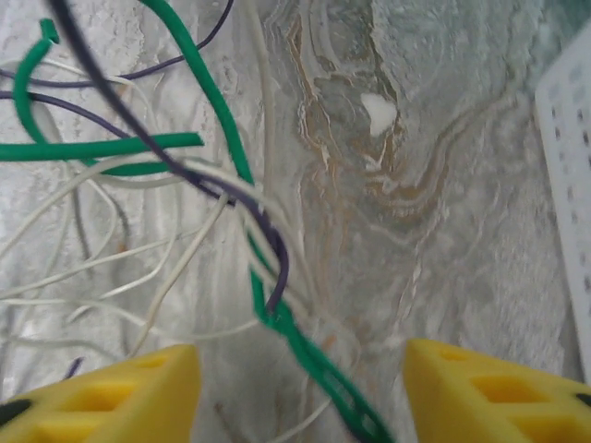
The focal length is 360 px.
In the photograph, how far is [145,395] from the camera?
6.6 centimetres

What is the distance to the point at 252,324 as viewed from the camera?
0.448 ft

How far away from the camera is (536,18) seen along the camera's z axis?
215mm

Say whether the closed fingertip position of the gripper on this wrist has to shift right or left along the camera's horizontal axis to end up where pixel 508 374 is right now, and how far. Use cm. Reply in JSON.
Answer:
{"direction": "right", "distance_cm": 4.1}

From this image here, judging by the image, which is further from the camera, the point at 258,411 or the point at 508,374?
the point at 258,411

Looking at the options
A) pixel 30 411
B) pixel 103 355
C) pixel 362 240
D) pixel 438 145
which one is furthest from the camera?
pixel 438 145

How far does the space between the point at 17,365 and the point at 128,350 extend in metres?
0.033

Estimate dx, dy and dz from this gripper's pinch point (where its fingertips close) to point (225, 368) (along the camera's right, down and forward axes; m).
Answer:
(-0.027, 0.018, 0.038)

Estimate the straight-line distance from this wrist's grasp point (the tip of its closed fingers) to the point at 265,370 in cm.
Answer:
4.8

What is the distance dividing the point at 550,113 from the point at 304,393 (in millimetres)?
176

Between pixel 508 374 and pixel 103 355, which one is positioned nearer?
pixel 508 374

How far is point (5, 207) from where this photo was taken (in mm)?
123

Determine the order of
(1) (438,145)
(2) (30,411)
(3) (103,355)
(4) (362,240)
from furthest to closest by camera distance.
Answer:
(1) (438,145) > (4) (362,240) > (3) (103,355) > (2) (30,411)

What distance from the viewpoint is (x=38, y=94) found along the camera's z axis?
129mm

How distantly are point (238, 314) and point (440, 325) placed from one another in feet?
0.288

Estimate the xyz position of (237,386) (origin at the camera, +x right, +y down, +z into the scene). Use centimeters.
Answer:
(-2.2, 6.0, 13.1)

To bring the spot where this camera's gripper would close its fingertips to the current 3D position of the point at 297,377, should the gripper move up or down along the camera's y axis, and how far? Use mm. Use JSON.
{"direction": "down", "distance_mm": 24}

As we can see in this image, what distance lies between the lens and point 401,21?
7.37 inches

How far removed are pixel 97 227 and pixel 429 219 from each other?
0.139 meters

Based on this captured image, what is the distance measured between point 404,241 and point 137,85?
13.0 cm

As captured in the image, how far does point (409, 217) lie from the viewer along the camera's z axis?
16.4 cm

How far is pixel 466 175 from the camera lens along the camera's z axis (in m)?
0.178

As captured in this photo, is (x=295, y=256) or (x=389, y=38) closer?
(x=295, y=256)

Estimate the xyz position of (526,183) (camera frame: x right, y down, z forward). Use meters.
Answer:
(0.120, -0.020, 0.187)

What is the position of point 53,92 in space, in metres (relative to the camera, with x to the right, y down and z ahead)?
(-0.092, -0.049, 0.135)

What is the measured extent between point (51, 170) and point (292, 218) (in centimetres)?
9.1

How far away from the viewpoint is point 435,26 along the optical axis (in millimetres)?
193
